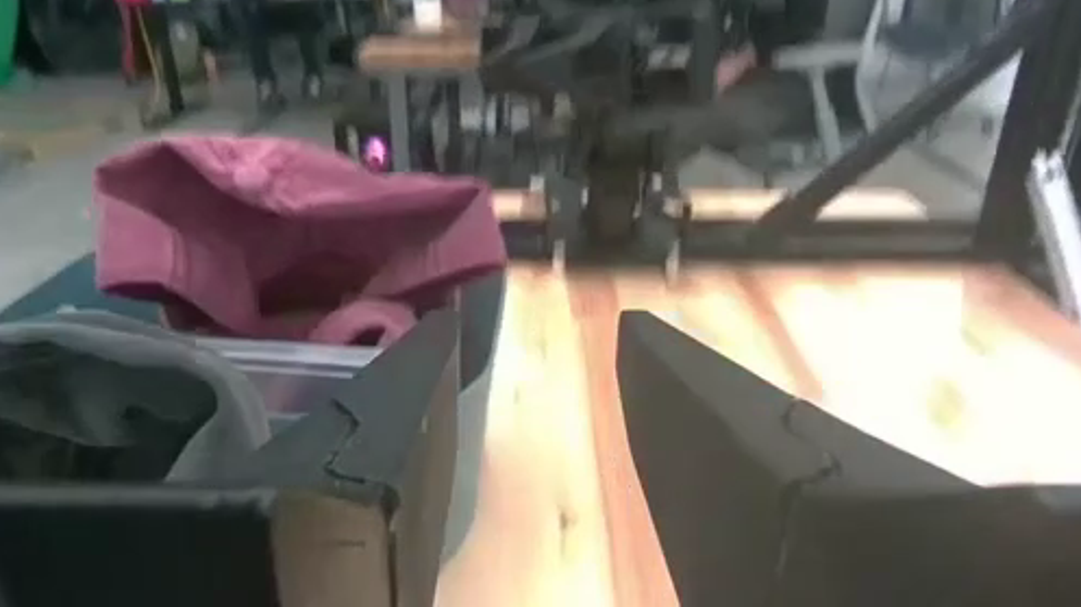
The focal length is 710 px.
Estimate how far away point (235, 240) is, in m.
0.345
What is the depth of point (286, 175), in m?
0.346
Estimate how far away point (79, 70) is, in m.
4.523
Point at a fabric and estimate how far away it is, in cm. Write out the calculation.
Position in the image: (288, 246)
Endpoints: (101, 226), (505, 255)
Apparent span = sqrt((505 - 101)^2 + (255 - 226)^2) = 405 px
True span: about 18.7 cm
Distance from the camera = focal length * true span / apparent span = 710 * 18.7 / 405 = 32.8 cm
